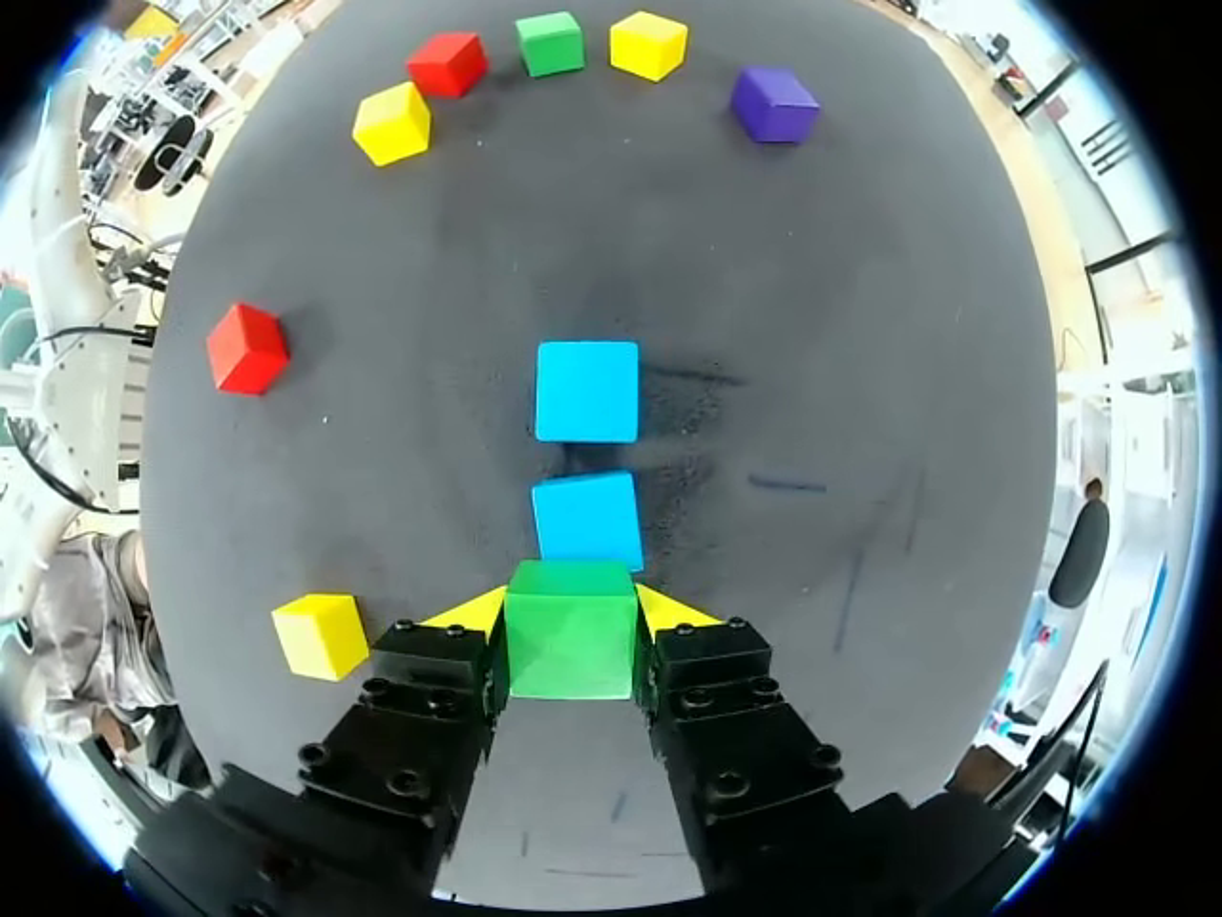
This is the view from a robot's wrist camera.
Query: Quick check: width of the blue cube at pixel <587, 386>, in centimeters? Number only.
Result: 3.0
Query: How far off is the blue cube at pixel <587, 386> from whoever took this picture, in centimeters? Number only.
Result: 11.7
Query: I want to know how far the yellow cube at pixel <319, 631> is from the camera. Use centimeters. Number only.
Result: 12.2
